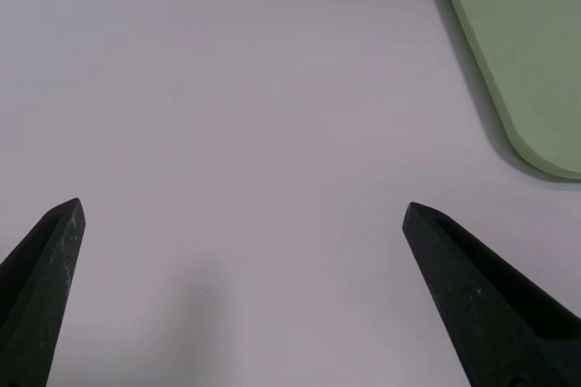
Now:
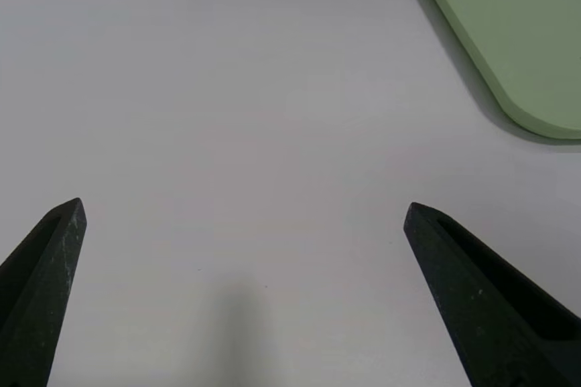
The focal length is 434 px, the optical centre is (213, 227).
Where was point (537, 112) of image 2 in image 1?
[547, 147]
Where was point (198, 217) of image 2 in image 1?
[213, 241]
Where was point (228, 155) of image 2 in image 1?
[244, 177]
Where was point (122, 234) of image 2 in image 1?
[141, 254]
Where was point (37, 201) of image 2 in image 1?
hidden
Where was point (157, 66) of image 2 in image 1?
[178, 75]
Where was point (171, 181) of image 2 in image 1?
[188, 201]
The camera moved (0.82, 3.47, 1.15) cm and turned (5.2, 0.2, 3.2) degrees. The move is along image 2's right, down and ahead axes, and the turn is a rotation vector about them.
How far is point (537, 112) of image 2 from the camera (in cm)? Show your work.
In image 1: (547, 147)
Lens distortion: small
Corrected for the turn = (547, 147) rotated by (-5.2, -0.2, -3.2) degrees = (536, 169)
Disparity in y = 169 - 112 = 57 px
Pixels from centre = 169 - 227 = -58 px
Depth = (focal length · move down - pixels from centre · move ahead) / disparity = (434 · 3.47 - (-58) · 1.15) / 57 = (1505.98 - (-66.7)) / 57 = 1572.68 / 57 = 27.6 cm
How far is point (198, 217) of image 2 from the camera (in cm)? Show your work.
In image 1: (213, 241)
Lens distortion: small
Corrected for the turn = (213, 241) rotated by (-5.2, -0.2, -3.2) degrees = (213, 281)
Disparity in y = 281 - 217 = 64 px
Pixels from centre = 281 - 227 = 54 px
Depth = (focal length · move down - pixels from centre · move ahead) / disparity = (434 · 3.47 - 54 · 1.15) / 64 = (1505.98 - 62.1) / 64 = 1443.88 / 64 = 22.6 cm
